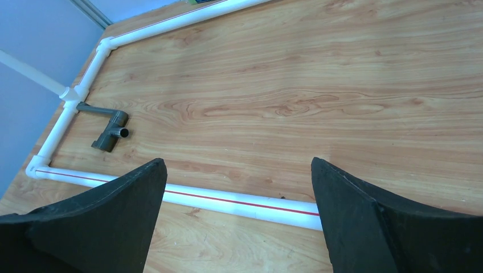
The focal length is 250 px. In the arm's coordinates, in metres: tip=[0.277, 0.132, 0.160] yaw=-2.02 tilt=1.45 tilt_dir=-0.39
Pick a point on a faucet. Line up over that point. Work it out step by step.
Faucet: pixel (108, 128)
Where the gripper would land: (297, 217)
Error right in the picture ≈ -0.340 m
Error up in the picture ≈ 0.199 m
Picture right, in the arm's axes = (cos(yaw), sin(yaw)) = (cos(-2.02), sin(-2.02)) = (-0.434, -0.901)
Picture up, in the arm's axes = (-sin(yaw), cos(yaw)) = (0.901, -0.434)
Move = error right * picture right + error up * picture up = -0.340 * (-0.434, -0.901) + 0.199 * (0.901, -0.434) = (0.327, 0.220) m
Target = tip + move = (0.277, 0.132) + (0.327, 0.220) = (0.604, 0.352) m
Distance to move = sqrt(0.327^2 + 0.220^2) = 0.394 m
Already lined up (within 0.02 m)? 0.394 >= 0.02, so no
